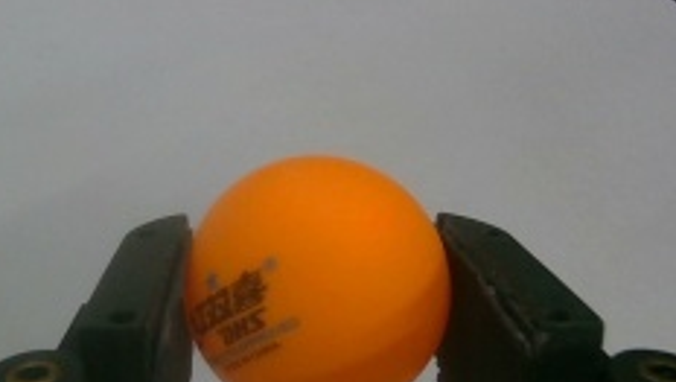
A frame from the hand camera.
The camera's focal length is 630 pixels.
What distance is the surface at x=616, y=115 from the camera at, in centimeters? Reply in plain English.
From the lens, the surface at x=616, y=115 is about 38.0 cm away.
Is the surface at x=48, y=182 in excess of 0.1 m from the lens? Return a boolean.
true
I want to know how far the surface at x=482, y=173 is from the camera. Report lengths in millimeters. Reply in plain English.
The z-distance from the camera to the surface at x=482, y=173 is 305 mm.
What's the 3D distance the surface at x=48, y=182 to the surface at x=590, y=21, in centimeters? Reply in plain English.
The distance separating the surface at x=48, y=182 and the surface at x=590, y=21 is roughly 36.1 cm.
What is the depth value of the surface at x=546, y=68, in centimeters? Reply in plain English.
In camera coordinates, the surface at x=546, y=68 has a depth of 38.3 cm.
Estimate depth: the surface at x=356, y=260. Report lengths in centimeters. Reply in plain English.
The surface at x=356, y=260 appears at a camera distance of 7.1 cm.
